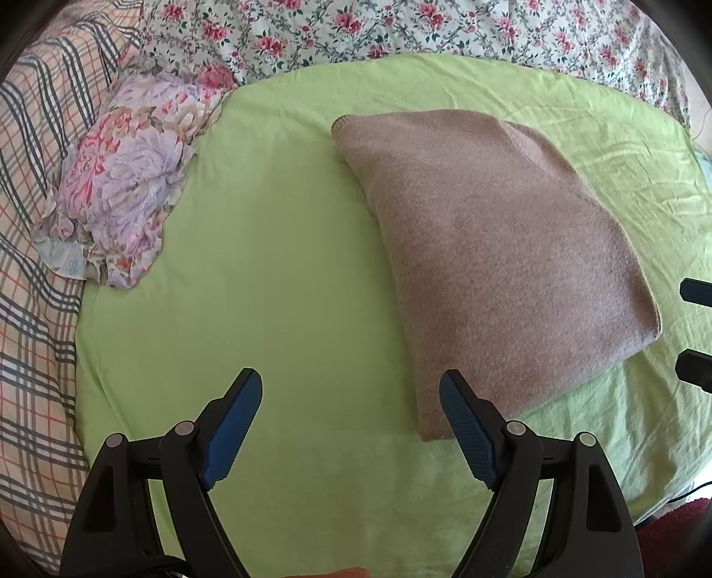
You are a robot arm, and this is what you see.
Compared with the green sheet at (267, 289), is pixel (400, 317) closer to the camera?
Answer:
Yes.
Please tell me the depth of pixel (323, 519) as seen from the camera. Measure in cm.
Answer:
15.2 cm.
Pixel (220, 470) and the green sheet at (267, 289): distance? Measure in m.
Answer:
0.193 m.
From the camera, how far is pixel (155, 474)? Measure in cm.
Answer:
5.6 cm.
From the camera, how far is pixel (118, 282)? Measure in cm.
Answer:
27.1 cm.
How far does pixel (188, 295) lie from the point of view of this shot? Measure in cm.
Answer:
25.9 cm.
